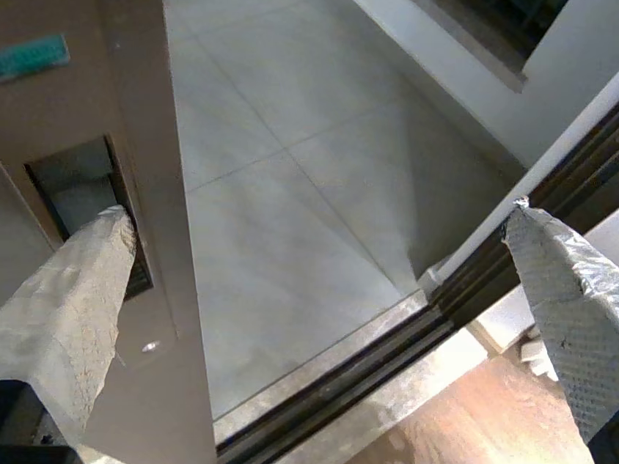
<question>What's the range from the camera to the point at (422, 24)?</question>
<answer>about 1.53 metres</answer>
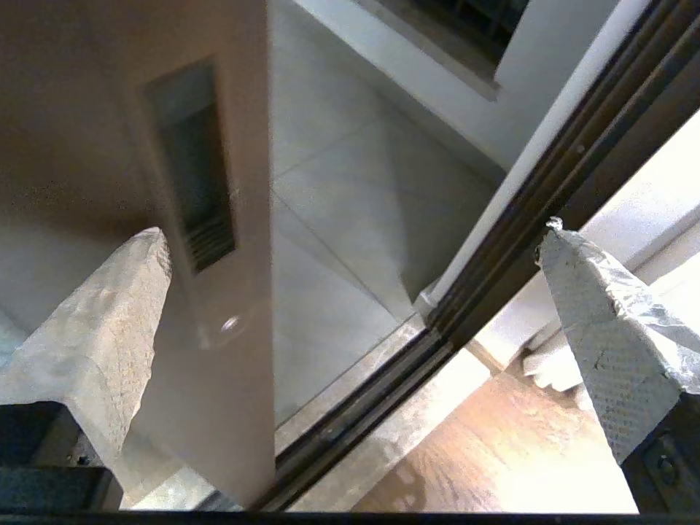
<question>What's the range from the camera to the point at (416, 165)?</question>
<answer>about 1.52 metres</answer>
